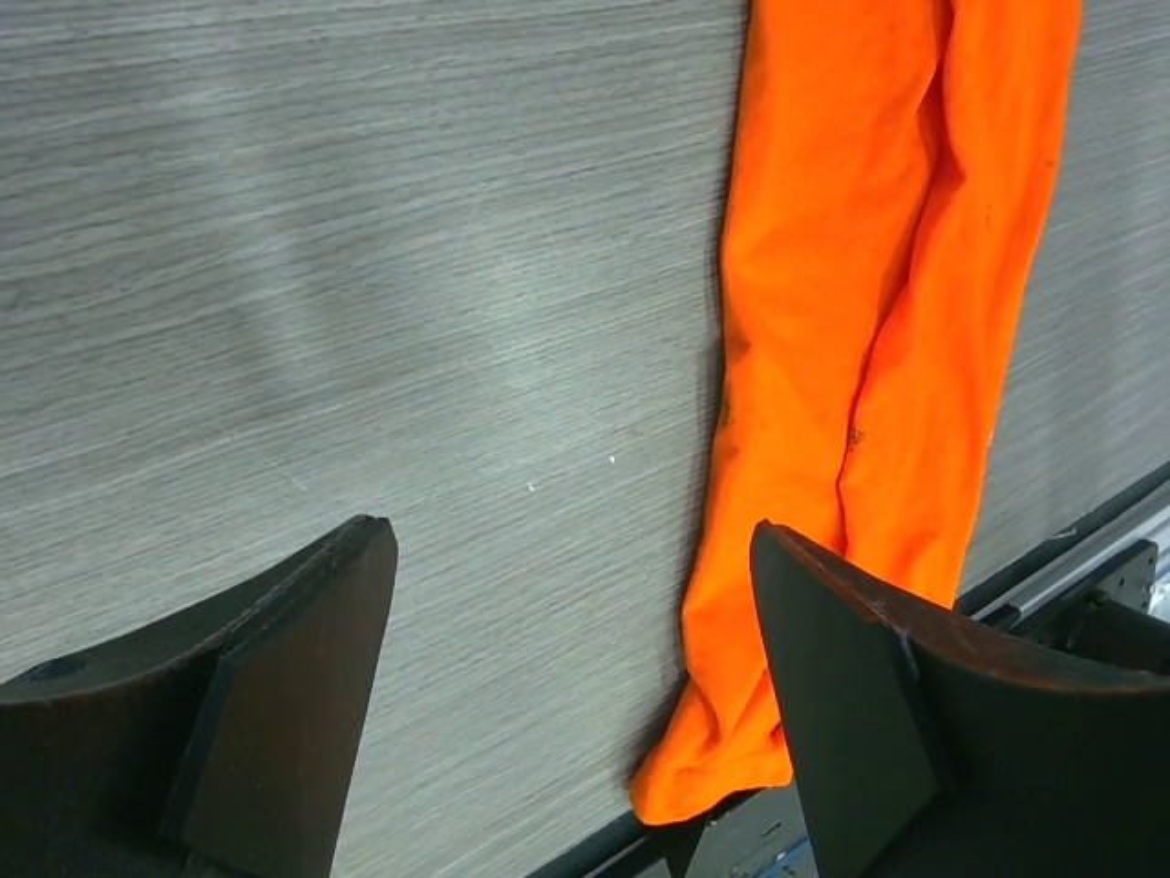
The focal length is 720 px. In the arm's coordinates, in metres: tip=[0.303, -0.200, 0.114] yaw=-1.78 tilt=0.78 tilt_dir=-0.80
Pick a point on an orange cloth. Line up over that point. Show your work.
Orange cloth: at (904, 119)
Spot straight below the gripper: (422, 432)
Error right in the image ≈ 0.200 m
Error up in the image ≈ 0.110 m
Image right, in the arm's axes = (cos(yaw), sin(yaw)) = (cos(-1.78), sin(-1.78)) = (-0.208, -0.978)
Image up, in the arm's axes = (-sin(yaw), cos(yaw)) = (0.978, -0.208)
Move = error right × image right + error up × image up = 0.200 × (-0.208, -0.978) + 0.110 × (0.978, -0.208) = (0.066, -0.218) m
Goal = tip + move = (0.303, -0.200) + (0.066, -0.218) = (0.369, -0.418) m
Length of the move = √(0.066² + (-0.218)²) = 0.228 m
Lined up before the move (within 0.02 m)? 0.228 ≥ 0.02, so no
